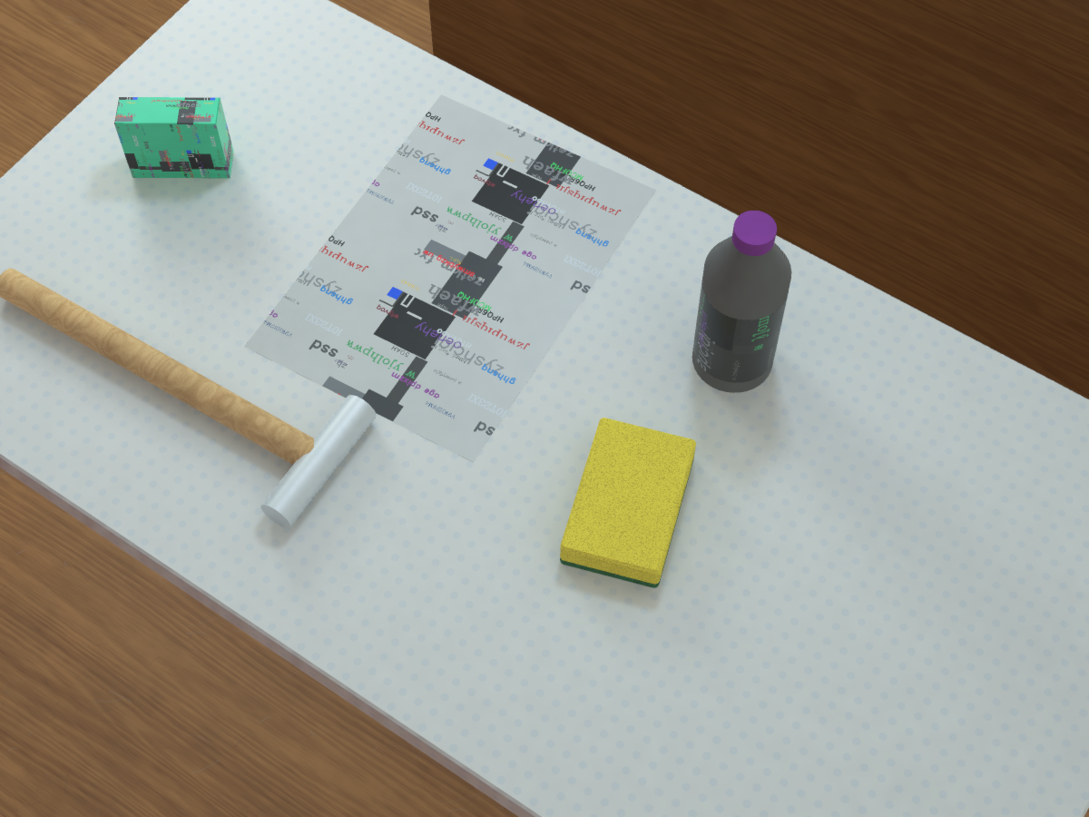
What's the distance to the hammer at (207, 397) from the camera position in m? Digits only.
1.28
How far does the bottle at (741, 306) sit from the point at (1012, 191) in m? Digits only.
0.51
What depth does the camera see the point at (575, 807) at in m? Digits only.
1.14
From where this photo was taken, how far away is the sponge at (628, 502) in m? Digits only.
1.23
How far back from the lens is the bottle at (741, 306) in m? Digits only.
1.21
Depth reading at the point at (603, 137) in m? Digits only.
1.93
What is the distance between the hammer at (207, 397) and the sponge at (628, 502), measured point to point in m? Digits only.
0.33
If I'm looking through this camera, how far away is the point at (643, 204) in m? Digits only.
1.40
